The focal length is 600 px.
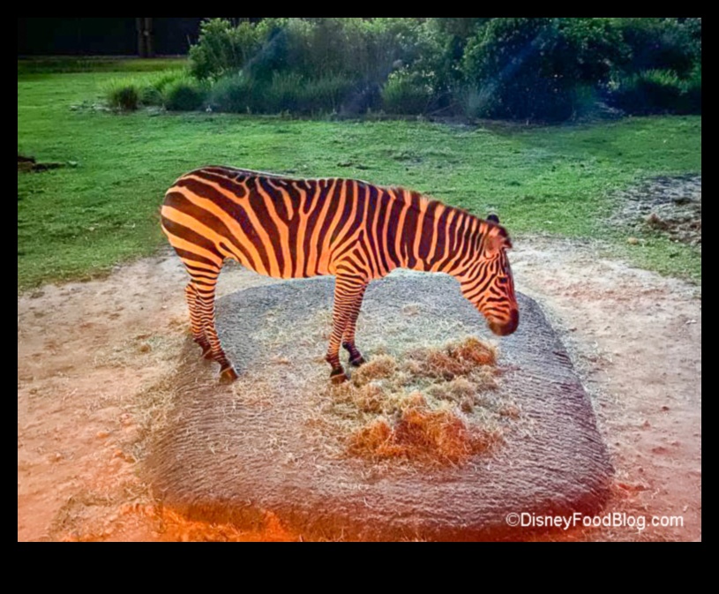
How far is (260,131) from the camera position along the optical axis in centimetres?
798

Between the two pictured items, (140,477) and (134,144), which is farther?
(134,144)

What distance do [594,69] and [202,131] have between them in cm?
609

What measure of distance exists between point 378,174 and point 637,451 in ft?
16.4

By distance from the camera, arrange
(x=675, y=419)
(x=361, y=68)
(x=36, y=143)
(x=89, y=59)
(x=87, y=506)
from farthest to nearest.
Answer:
(x=361, y=68) → (x=36, y=143) → (x=89, y=59) → (x=675, y=419) → (x=87, y=506)

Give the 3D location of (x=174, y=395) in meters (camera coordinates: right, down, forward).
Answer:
(-1.30, 0.69, 4.22)

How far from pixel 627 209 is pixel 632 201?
27cm

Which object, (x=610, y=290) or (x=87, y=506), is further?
(x=610, y=290)

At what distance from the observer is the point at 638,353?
488cm

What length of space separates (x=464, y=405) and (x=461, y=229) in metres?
1.12

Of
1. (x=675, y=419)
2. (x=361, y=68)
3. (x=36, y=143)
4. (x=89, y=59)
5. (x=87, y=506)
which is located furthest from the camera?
(x=361, y=68)

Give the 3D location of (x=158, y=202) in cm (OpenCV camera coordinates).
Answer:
(-239, -112, 712)

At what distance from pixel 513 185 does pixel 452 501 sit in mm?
5820

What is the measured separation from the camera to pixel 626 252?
680 centimetres

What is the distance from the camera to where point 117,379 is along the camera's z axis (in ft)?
14.9

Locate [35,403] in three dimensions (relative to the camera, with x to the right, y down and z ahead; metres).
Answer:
(-2.30, 0.76, 4.27)

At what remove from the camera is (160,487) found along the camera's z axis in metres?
3.35

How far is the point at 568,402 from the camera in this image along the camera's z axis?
3.97 m

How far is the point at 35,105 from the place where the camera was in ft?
21.1

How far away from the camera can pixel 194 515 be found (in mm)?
3135

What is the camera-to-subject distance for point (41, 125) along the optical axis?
22.3 feet

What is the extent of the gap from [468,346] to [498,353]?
9.9 inches
